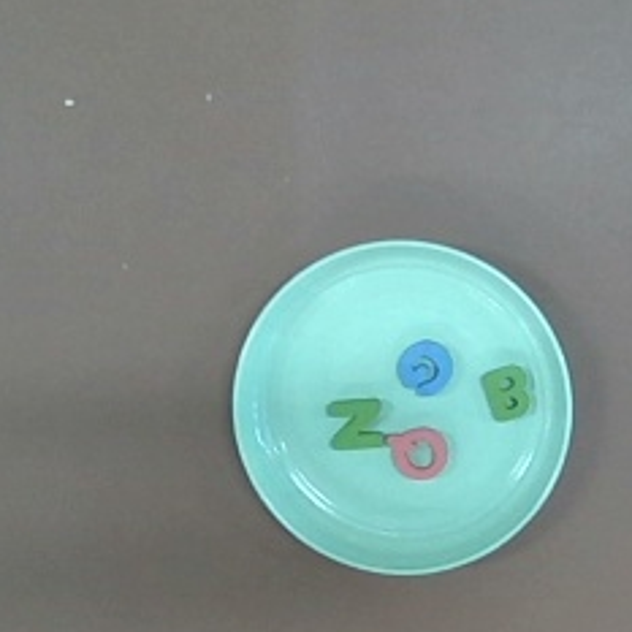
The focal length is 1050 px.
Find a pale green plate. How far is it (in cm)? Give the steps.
Pixel: (402, 410)
Edge pixels: (234, 408), (570, 408)
Apparent span = 570 - 234 = 336 px
Physical span ~ 19.8 cm
Depth = focal length * physical span / apparent span = 1050 * 19.8 / 336 = 61.9 cm
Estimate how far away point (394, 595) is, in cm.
66.4
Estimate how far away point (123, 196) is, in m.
0.616
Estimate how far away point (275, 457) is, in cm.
63.4
